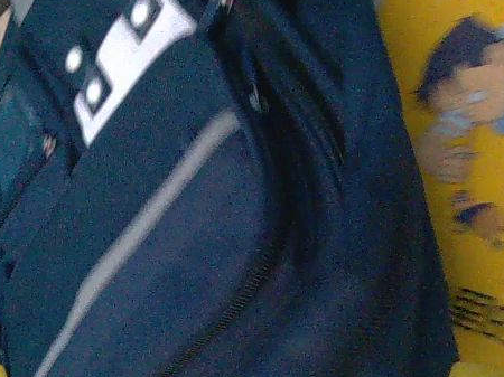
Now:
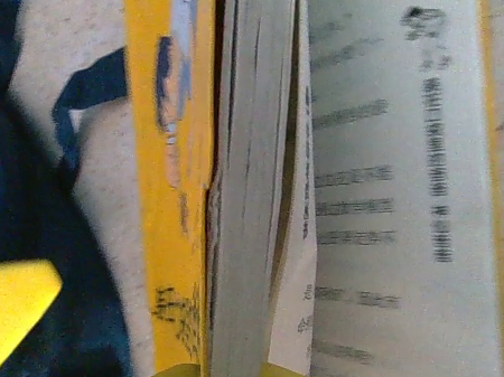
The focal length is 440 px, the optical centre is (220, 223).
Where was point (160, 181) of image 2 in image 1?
hidden
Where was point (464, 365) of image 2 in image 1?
out of view
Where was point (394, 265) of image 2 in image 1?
out of view
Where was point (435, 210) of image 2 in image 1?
out of view
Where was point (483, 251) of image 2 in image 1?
out of view
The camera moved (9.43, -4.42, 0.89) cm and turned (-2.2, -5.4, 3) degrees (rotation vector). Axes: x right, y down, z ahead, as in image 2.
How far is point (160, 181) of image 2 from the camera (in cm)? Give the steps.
Match in image 1: hidden, so can't triangulate
Estimated depth ≈ 17.6 cm
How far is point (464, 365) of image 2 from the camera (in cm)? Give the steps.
Match in image 1: out of view, so can't triangulate
Estimated depth ≈ 10.3 cm
